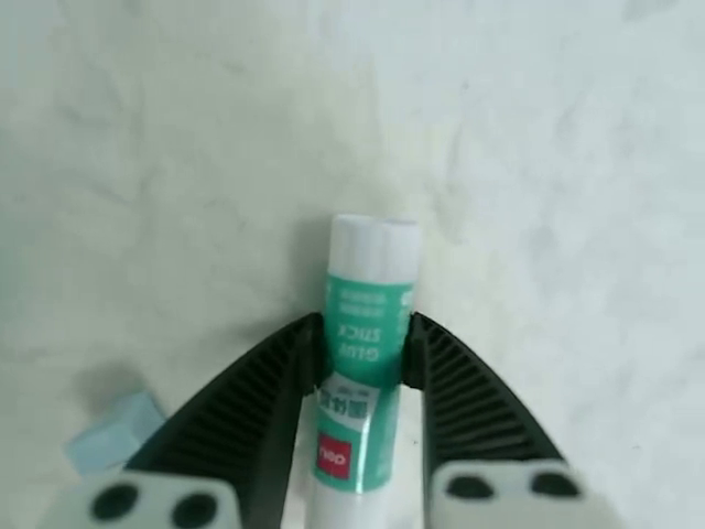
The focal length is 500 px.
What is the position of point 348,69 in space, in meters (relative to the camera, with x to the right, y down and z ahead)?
(-0.004, -0.050, 0.129)

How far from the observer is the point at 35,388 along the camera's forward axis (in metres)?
0.13

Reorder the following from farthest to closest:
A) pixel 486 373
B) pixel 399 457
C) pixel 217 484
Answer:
pixel 399 457, pixel 486 373, pixel 217 484

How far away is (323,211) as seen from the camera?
5.17 inches

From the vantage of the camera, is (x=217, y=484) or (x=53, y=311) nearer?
(x=217, y=484)

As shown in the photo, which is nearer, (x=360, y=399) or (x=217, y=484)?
(x=217, y=484)

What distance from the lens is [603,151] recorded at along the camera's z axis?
13.8cm

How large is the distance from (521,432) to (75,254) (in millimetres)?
114

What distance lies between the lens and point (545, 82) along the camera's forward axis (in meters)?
0.13

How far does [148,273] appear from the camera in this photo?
0.429 ft

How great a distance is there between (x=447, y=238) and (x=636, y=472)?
0.10 m

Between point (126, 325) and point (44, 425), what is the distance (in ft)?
0.11

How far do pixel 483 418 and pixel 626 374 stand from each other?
0.08 metres

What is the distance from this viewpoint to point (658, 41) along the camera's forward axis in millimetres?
135

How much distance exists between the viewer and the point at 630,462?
155 millimetres

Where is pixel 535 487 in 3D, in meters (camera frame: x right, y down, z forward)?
(0.026, 0.034, 0.076)

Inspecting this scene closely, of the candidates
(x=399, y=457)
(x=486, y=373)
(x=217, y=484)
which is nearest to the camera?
(x=217, y=484)

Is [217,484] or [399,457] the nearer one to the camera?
[217,484]

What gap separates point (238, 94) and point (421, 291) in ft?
0.23

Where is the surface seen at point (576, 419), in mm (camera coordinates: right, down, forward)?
(65, 47, 151)

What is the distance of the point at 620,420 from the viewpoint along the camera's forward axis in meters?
0.15

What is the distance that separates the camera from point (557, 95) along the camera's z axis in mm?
134

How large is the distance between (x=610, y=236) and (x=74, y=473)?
0.531 ft
